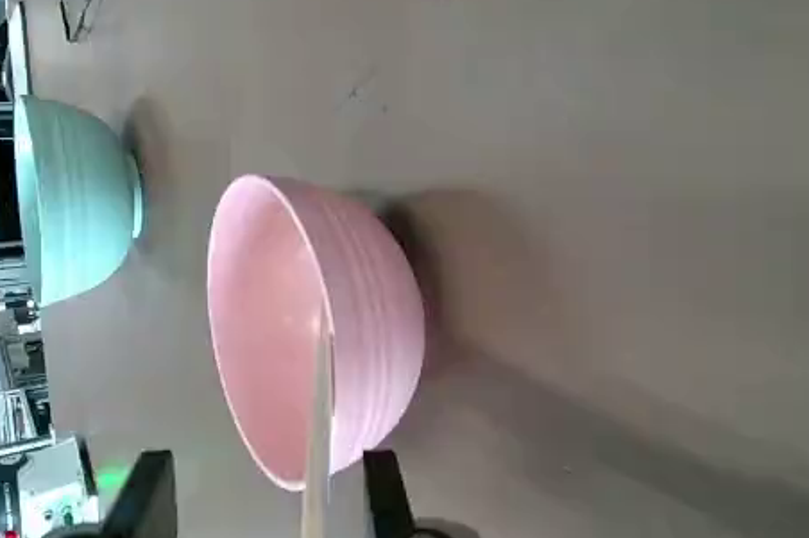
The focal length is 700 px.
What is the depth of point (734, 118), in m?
0.15
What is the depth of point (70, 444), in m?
1.22
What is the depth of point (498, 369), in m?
0.23
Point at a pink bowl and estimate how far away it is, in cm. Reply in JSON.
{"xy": [267, 270], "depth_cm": 31.4}
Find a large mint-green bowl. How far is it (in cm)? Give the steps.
Position in the image: (77, 177)
Opposite edges: (70, 106), (90, 287)
Span in pixels = sqrt((90 - 70)^2 + (287 - 106)^2) = 182 px
Actual span: about 16.3 cm
Depth = focal length * actual span / span in pixels = 700 * 16.3 / 182 = 62.7 cm
